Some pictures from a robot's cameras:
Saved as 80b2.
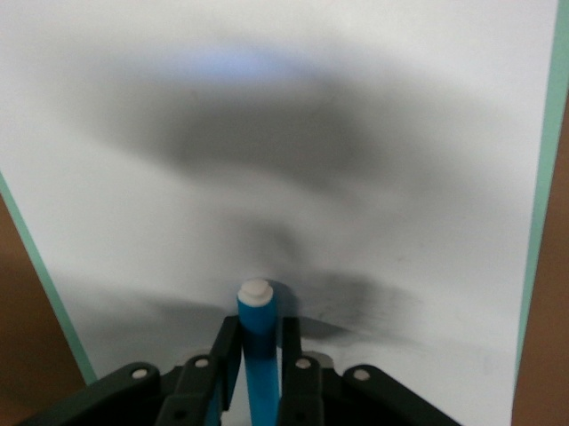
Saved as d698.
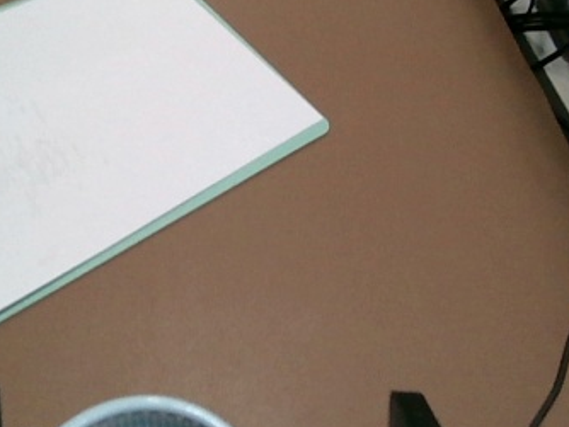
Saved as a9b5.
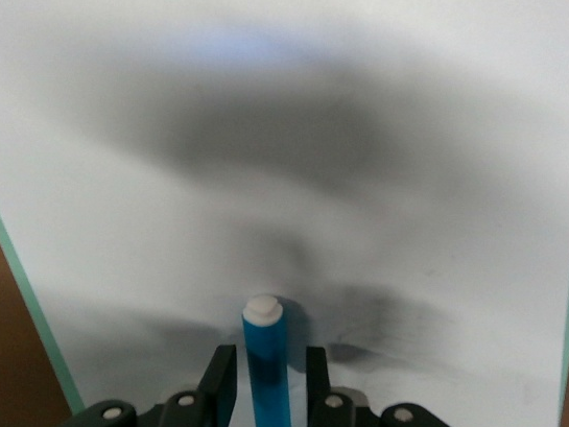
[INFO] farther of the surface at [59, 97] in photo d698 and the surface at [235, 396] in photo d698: The surface at [59, 97] in photo d698.
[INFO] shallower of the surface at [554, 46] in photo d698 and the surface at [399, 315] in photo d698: The surface at [399, 315] in photo d698.
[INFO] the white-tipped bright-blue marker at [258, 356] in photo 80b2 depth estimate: 6.0 in.
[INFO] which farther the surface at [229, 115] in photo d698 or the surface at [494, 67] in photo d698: The surface at [494, 67] in photo d698.
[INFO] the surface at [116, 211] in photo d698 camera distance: 15.2 in.
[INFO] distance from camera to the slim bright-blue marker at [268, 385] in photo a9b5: 6.2 in.
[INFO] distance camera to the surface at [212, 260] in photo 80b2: 6.0 in.
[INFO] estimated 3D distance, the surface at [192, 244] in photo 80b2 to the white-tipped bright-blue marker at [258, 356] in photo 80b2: 2.3 in.
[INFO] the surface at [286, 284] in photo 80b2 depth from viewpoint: 6.1 in.
